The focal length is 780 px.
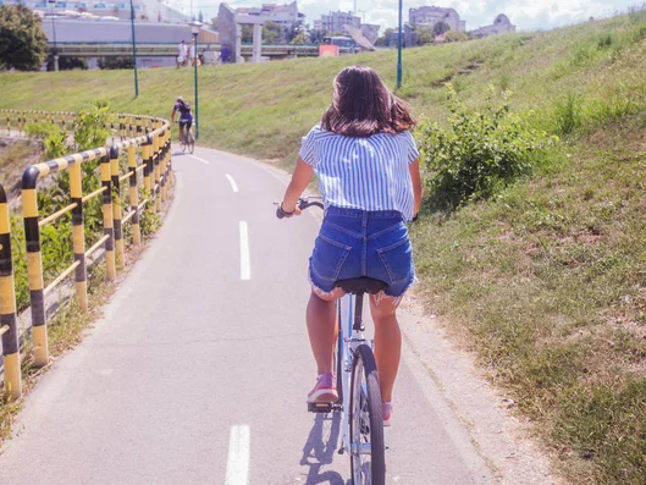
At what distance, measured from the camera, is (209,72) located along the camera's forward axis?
205 ft

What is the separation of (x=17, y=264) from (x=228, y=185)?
1091 centimetres

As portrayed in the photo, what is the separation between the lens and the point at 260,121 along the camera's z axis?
36.8m

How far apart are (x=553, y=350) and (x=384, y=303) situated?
219cm

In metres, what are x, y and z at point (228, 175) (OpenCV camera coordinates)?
(-2.53, -1.81, 21.07)

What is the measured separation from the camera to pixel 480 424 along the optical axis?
4.97m

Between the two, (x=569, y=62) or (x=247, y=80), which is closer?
(x=569, y=62)

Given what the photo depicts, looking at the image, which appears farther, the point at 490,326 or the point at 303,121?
the point at 303,121

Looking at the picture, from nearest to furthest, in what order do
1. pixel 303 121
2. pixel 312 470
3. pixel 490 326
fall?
pixel 312 470, pixel 490 326, pixel 303 121

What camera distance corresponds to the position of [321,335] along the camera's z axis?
4099 mm

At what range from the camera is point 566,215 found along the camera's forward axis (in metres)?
8.40

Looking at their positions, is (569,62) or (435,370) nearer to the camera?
(435,370)

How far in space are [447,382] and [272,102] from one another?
38854 millimetres

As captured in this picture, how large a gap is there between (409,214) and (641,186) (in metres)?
5.40

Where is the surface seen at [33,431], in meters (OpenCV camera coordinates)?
(-1.76, 1.15, 4.80)

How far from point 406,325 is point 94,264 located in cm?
361

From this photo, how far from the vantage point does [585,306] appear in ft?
20.2

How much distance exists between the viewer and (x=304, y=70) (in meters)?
52.4

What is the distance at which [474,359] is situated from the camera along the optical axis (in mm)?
6096

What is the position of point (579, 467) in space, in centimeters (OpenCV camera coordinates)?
(137, 120, 415)

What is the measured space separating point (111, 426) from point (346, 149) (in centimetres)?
243

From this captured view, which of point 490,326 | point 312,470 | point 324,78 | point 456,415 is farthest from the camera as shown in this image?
point 324,78

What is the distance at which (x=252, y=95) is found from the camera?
1878 inches
